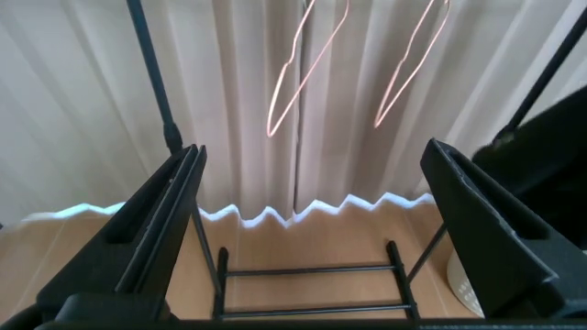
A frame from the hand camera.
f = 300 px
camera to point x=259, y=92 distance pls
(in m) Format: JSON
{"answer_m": 1.010}
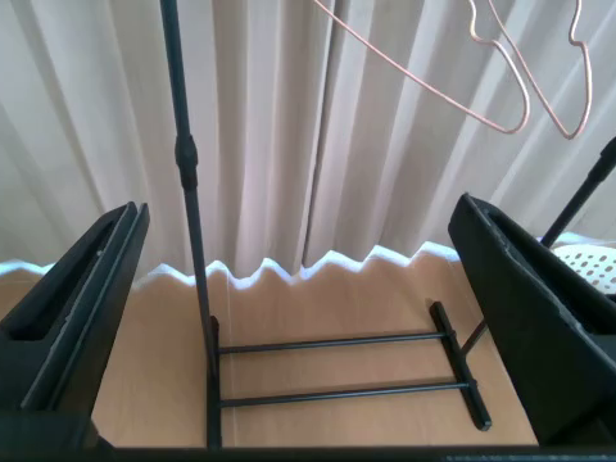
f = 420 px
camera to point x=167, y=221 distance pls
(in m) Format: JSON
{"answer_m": 1.288}
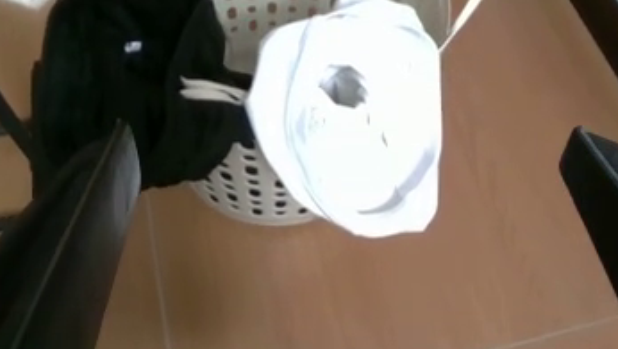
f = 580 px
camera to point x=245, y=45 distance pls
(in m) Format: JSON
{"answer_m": 0.954}
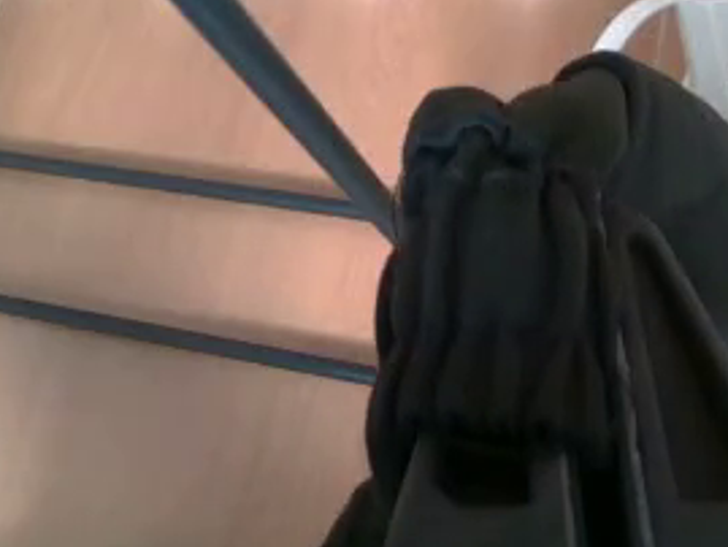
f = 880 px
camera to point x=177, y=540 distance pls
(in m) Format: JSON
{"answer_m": 0.900}
